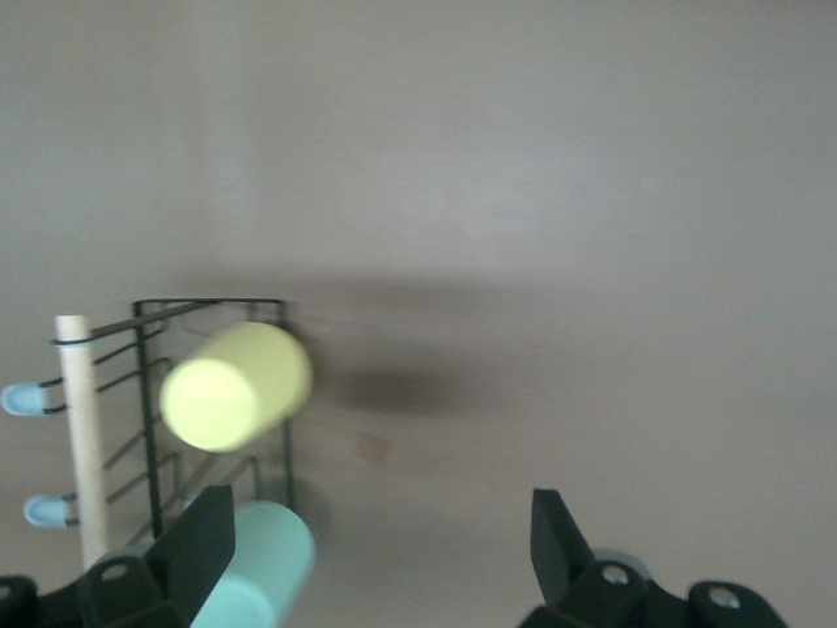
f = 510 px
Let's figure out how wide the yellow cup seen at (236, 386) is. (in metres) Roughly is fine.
Approximately 0.07 metres

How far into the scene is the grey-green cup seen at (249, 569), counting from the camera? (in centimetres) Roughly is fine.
Approximately 33 centimetres

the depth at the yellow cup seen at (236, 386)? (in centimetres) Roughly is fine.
Approximately 30 centimetres

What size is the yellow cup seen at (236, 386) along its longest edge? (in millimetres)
Approximately 107 millimetres

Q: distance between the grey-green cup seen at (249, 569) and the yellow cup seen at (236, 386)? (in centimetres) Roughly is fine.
Approximately 13 centimetres

